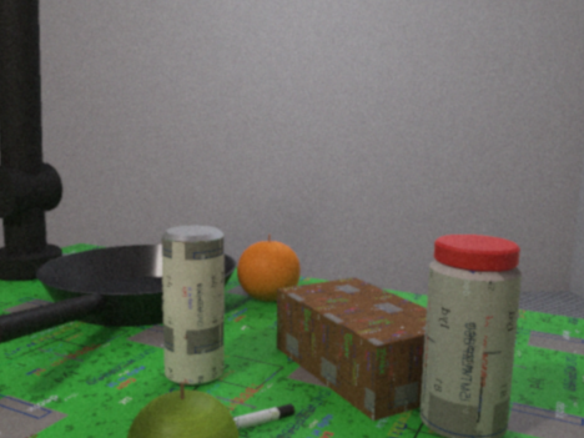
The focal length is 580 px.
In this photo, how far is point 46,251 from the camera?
2.731ft

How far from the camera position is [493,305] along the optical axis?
0.40m

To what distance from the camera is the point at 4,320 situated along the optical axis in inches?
17.85

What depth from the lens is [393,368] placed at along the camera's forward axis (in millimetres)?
451

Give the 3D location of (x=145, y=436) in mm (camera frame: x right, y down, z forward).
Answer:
(-84, 124, 332)

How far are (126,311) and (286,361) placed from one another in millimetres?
190

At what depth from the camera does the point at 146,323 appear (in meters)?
0.64

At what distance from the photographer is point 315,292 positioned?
566 mm

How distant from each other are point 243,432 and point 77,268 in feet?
1.42

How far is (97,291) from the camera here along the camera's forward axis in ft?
2.47

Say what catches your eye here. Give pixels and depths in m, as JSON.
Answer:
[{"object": "pan", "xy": [95, 277], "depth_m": 0.791}, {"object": "box", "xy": [356, 342], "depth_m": 0.463}, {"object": "can", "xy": [194, 305], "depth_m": 0.487}]

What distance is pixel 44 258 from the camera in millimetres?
813

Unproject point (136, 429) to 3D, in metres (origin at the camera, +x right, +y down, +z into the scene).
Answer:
(-0.091, 0.123, 0.339)

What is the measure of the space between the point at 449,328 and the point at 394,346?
0.06 m
